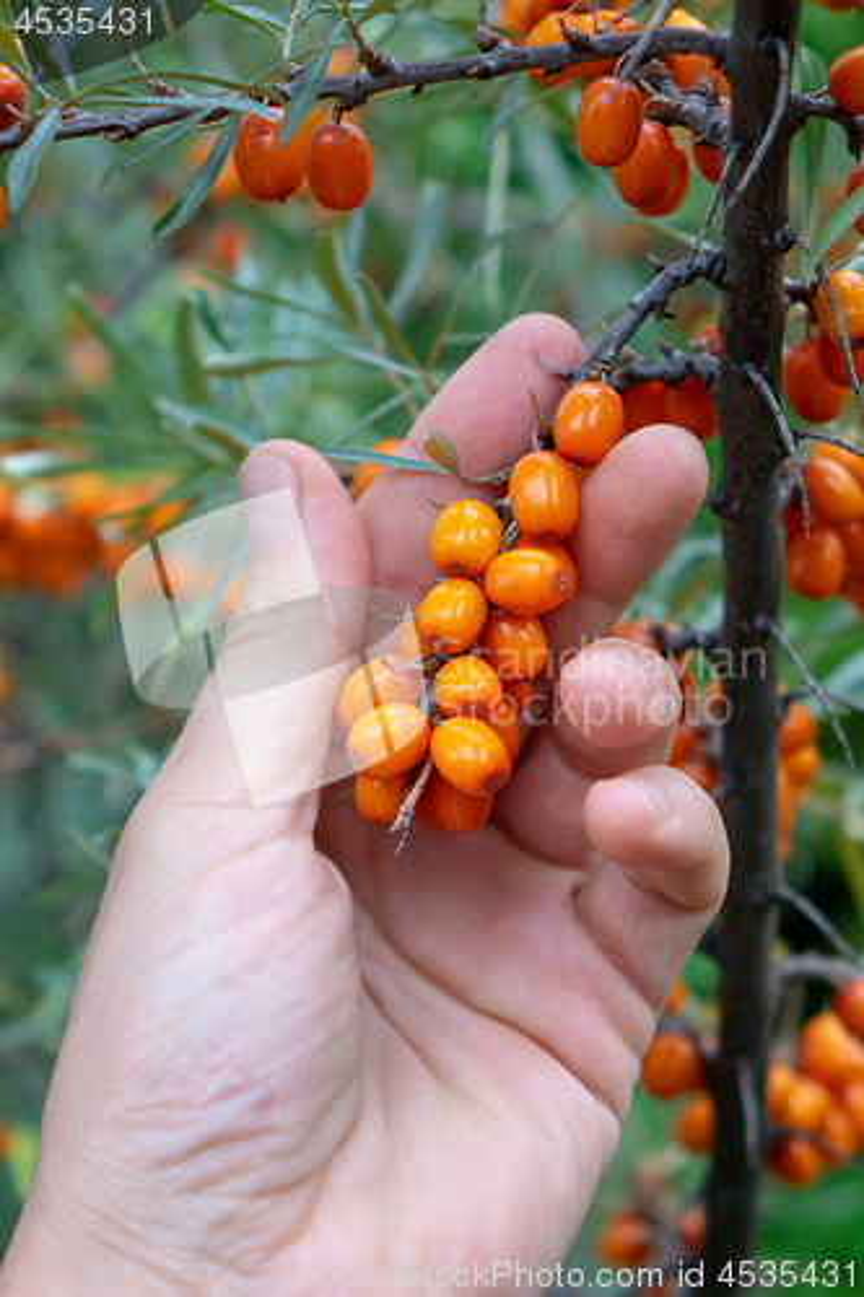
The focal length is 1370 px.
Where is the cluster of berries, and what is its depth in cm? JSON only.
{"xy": [473, 631], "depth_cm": 19.4}
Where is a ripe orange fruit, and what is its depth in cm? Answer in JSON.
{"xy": [608, 123], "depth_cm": 17.6}
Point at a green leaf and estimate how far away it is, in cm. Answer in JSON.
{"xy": [310, 86], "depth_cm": 16.7}
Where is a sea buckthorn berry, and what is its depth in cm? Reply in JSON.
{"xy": [268, 159], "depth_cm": 18.2}
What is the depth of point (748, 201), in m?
0.177
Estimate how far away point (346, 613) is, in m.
0.219
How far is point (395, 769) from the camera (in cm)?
18.7
